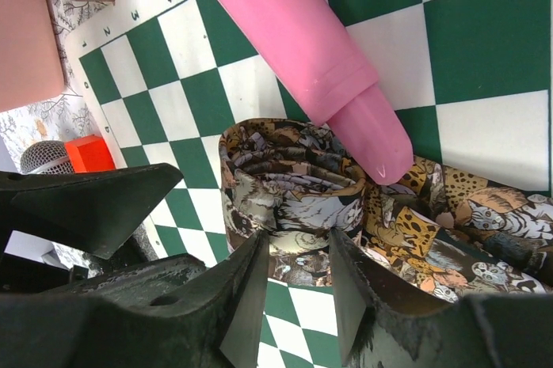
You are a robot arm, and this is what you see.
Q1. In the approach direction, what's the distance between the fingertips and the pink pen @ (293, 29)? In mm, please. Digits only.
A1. 41

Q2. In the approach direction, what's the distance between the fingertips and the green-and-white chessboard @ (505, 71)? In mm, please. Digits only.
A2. 26

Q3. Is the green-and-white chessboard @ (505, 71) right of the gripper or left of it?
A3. right

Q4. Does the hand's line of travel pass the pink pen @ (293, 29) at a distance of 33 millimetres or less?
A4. no

